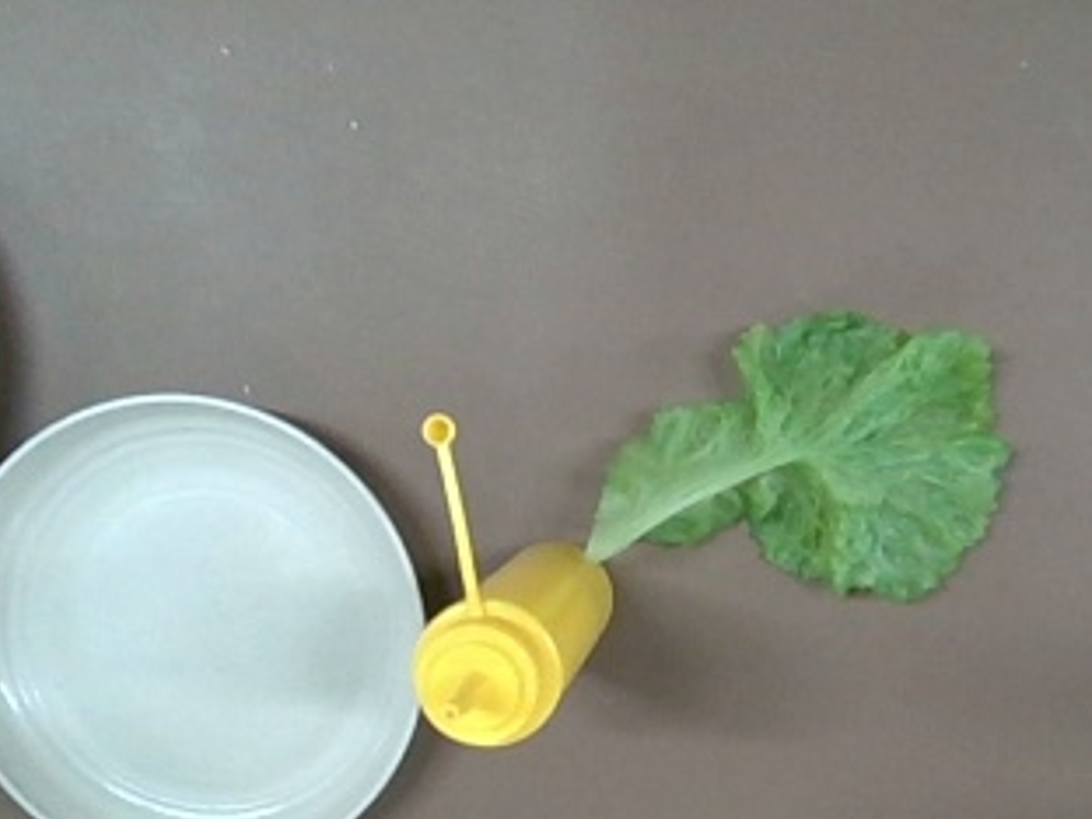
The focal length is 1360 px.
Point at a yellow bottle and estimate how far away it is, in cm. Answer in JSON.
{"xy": [502, 656], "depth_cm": 41.4}
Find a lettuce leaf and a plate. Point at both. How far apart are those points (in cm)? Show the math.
Lettuce leaf: at (859, 456), depth ≈ 53.5 cm
Plate: at (183, 589), depth ≈ 55.9 cm
Offset in the image plane ≈ 28.3 cm
Depth offset = 55.9 - 53.5 = 2.4 cm
Total distance = sqrt(offset in the image plane^2 + depth offset^2) = sqrt(28.3^2 + 2.4^2) = 28.4 cm
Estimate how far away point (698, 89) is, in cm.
53.6
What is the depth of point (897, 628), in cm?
56.5
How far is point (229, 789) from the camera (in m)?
0.570
